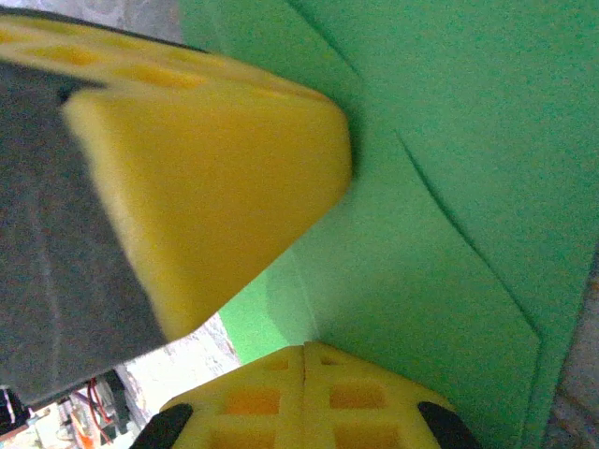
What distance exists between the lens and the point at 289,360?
82 mm

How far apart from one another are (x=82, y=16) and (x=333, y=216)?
14.9cm

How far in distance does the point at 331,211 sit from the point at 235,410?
0.044 meters

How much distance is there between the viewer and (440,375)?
0.066 m

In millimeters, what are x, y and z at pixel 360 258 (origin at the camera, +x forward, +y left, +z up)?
(73, -12, -7)

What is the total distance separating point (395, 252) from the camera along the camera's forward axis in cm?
6.7

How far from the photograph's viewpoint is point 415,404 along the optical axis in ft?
0.206

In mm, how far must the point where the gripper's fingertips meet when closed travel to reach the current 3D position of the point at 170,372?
135

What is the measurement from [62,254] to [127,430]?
395 mm

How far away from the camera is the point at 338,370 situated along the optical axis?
0.076 meters

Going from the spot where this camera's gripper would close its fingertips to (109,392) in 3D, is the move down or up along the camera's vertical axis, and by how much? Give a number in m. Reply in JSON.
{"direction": "down", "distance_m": 0.124}

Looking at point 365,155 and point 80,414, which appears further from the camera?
point 80,414

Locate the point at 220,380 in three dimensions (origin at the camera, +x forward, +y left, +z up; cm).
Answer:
(7.3, 1.6, -3.1)

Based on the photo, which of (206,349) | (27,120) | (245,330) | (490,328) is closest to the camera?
(27,120)

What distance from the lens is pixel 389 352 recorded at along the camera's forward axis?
0.243ft

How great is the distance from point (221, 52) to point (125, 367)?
28.4 centimetres

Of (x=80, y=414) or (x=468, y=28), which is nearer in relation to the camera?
(x=468, y=28)

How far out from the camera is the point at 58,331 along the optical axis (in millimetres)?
51

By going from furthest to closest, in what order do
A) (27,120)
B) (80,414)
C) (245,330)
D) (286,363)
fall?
(80,414), (245,330), (286,363), (27,120)

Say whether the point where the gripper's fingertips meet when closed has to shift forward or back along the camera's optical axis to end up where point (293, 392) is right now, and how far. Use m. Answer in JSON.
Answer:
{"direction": "back", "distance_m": 0.025}

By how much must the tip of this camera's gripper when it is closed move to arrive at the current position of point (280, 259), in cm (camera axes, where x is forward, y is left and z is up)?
(0.0, 0.6, 2.7)

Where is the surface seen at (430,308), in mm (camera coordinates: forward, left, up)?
(64, -23, -15)

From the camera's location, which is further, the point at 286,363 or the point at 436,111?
the point at 286,363

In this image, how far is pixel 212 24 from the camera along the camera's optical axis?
0.087 m

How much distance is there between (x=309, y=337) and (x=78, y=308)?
0.058 metres

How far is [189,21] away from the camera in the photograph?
94 mm
